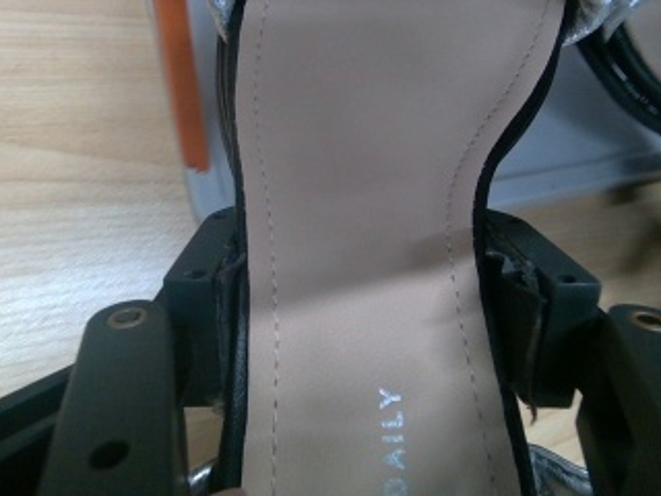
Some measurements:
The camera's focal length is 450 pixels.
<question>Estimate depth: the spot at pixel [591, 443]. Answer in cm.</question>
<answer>7.0</answer>
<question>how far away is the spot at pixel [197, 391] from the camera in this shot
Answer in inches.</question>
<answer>3.1</answer>
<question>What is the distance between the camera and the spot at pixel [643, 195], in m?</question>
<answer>0.204</answer>
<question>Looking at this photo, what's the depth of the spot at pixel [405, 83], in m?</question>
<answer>0.090</answer>
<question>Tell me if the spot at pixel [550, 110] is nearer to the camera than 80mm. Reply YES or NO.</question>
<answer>NO</answer>
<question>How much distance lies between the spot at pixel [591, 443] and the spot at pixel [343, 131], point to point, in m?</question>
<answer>0.069</answer>
